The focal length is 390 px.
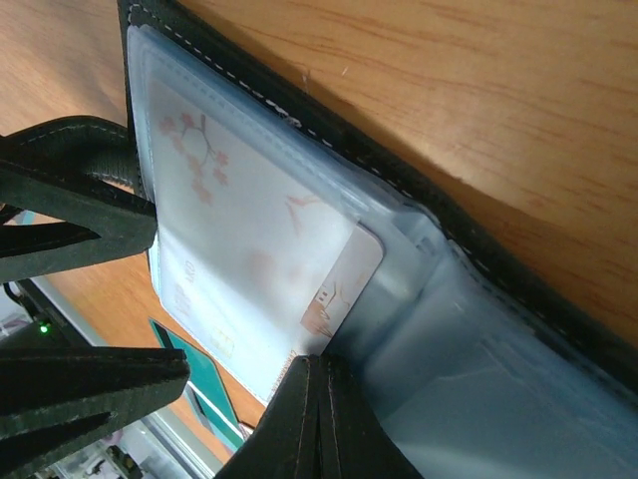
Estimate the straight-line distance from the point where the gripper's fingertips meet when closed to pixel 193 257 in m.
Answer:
0.043

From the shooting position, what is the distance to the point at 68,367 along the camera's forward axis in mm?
64

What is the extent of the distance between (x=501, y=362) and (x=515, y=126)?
3.0 cm

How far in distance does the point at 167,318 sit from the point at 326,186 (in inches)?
5.58

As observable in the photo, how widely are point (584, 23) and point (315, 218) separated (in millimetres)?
41

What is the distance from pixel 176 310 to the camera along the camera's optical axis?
128 mm

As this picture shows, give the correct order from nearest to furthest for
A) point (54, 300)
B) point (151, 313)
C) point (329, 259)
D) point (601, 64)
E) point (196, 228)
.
point (601, 64)
point (329, 259)
point (196, 228)
point (151, 313)
point (54, 300)

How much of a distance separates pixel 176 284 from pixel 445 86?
9.5 centimetres

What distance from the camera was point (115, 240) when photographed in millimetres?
106

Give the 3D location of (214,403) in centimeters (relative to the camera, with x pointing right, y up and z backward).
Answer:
(-5.0, -8.3, -19.4)

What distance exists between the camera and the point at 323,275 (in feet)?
0.231

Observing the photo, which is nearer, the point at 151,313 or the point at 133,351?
the point at 133,351

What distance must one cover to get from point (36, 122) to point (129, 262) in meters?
0.067

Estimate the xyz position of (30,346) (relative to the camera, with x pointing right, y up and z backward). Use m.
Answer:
(-0.278, -0.107, -0.376)

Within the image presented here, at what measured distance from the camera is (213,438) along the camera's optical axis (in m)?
0.238

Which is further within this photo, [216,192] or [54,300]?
[54,300]

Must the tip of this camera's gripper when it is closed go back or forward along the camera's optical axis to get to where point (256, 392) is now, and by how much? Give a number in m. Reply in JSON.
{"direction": "forward", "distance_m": 0.030}

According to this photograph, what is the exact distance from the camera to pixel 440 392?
0.062m

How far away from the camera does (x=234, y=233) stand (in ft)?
0.266

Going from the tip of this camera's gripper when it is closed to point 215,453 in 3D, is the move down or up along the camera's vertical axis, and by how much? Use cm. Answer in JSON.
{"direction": "down", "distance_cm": 11.2}

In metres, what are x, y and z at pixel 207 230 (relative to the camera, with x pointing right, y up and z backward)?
(-0.024, 0.001, -0.088)

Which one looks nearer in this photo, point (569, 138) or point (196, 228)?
point (569, 138)

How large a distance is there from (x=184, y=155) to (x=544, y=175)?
2.46 inches

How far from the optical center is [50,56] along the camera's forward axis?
0.118 metres

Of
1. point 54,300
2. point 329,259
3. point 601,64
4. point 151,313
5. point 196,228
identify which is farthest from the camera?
point 54,300

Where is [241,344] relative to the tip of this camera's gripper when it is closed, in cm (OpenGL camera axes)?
(-2.2, 0.3, -1.6)

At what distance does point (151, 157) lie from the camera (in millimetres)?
88
